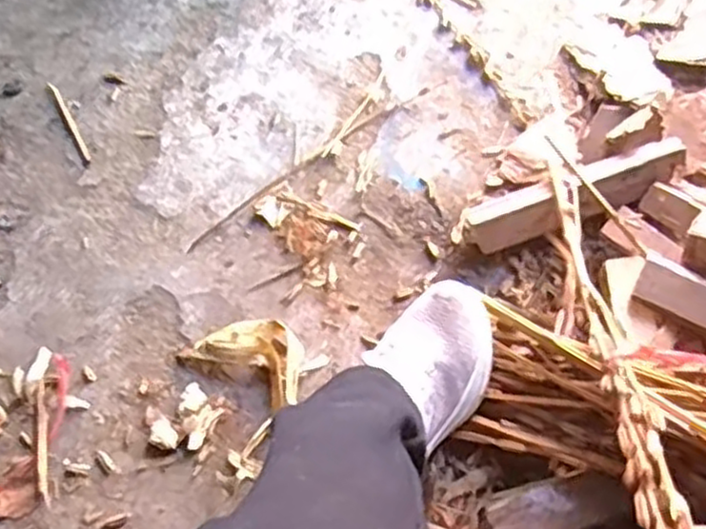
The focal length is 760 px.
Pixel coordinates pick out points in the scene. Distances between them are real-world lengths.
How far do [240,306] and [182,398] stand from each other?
11.1cm

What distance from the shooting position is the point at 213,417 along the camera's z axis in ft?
2.467

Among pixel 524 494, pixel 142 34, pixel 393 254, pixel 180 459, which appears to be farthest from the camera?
pixel 142 34

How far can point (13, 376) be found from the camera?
0.763 meters

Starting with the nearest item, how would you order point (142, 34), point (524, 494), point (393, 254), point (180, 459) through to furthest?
point (524, 494), point (180, 459), point (393, 254), point (142, 34)

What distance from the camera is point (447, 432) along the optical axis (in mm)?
692

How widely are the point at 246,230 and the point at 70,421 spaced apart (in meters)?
0.262

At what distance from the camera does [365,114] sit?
887mm

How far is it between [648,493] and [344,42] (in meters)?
0.624

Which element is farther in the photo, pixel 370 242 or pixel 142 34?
pixel 142 34

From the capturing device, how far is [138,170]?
852 mm

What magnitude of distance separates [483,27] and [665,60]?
21.9 cm

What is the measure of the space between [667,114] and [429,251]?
0.311 metres

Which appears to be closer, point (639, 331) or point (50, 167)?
point (639, 331)

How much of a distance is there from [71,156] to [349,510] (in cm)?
62.9

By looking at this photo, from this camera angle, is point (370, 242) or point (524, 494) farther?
point (370, 242)

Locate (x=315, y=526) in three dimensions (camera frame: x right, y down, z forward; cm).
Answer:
(-1.5, 10.8, 31.4)

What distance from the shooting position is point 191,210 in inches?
33.00

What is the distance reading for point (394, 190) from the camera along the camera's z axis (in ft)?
2.800

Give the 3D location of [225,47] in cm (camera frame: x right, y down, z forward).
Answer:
(-15.3, -26.1, 91.5)

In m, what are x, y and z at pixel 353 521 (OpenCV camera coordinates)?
(0.000, 0.113, 0.334)

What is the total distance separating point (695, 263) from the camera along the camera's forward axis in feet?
2.412

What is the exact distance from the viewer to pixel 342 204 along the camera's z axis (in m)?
0.846
